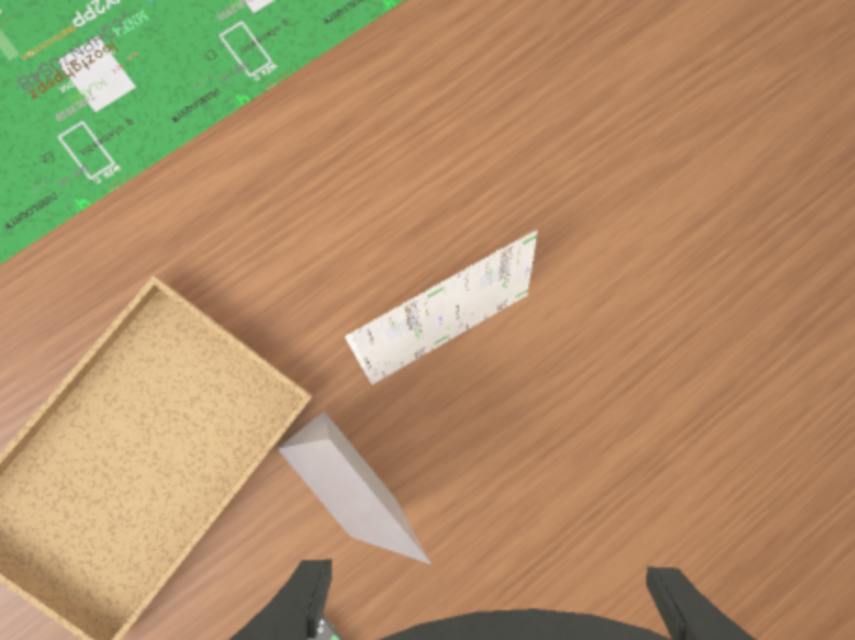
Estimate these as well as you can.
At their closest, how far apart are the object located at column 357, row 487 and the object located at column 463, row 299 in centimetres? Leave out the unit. 3.7
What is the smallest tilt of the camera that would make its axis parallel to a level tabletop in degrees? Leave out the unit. 80
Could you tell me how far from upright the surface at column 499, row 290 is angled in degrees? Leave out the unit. 25
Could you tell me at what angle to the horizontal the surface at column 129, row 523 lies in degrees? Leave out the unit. 0
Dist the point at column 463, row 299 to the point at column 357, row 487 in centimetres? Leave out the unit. 15.2
